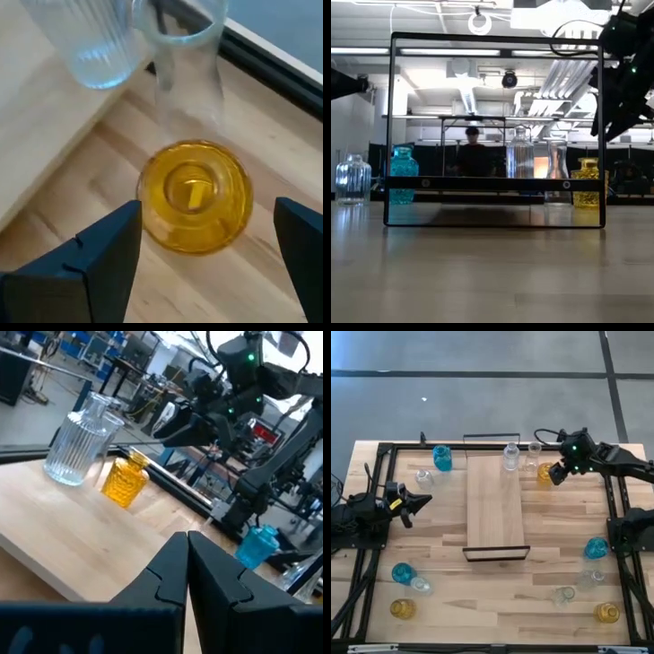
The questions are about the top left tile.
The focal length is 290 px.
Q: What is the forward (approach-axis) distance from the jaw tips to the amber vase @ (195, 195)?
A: About 4 centimeters.
